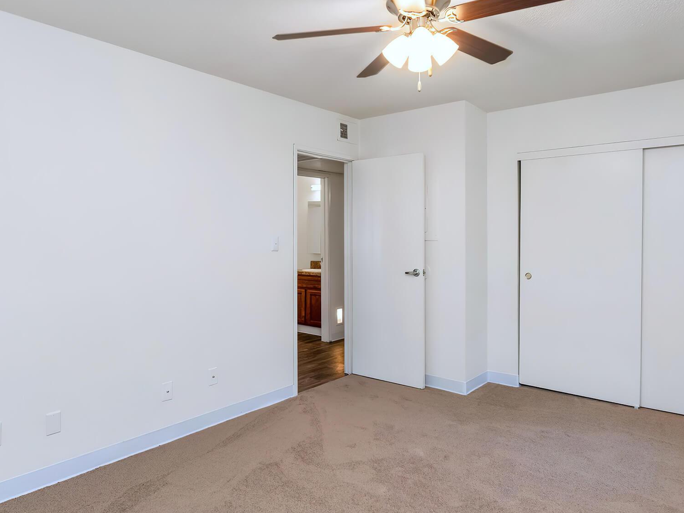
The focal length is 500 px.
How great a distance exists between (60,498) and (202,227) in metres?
1.70

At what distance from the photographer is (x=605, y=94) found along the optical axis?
3.77 meters

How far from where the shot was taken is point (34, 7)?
243 cm

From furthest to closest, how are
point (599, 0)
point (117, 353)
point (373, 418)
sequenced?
point (373, 418), point (117, 353), point (599, 0)

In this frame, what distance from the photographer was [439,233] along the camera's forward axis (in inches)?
163

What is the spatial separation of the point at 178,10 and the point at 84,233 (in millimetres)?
1267

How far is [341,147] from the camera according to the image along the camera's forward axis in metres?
4.46

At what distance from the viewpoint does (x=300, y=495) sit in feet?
8.06

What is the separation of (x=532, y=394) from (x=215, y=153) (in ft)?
10.1

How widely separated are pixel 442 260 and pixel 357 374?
1.36 metres

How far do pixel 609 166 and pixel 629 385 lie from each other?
1666mm

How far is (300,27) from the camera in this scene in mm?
2601

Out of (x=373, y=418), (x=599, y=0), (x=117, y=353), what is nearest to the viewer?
(x=599, y=0)

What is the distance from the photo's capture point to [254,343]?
369 cm

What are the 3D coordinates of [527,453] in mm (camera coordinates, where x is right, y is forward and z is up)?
(1110, 2925, -1177)

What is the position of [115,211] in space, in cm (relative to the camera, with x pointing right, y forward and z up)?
(-130, 289, 25)

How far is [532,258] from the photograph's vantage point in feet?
13.6

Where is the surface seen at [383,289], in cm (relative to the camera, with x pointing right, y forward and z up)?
(37, 439, -30)

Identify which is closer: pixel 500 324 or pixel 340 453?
pixel 340 453

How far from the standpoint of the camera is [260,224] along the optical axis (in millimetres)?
3713

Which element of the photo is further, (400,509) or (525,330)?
(525,330)

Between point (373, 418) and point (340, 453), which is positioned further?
point (373, 418)

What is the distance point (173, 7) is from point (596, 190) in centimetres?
318
